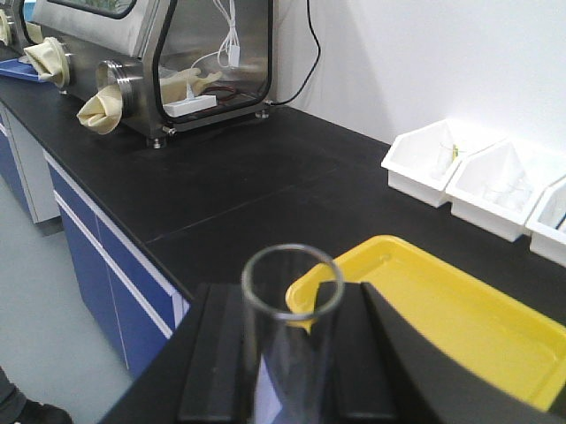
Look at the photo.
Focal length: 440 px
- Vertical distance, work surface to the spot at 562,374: 0.04 m
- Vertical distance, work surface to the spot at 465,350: 0.00 m
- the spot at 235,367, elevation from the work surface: 0.40 m
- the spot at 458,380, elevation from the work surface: 0.41 m
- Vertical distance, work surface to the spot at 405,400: 0.40 m
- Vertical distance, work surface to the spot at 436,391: 0.41 m
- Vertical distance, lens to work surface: 0.47 m
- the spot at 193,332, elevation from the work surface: 0.40 m
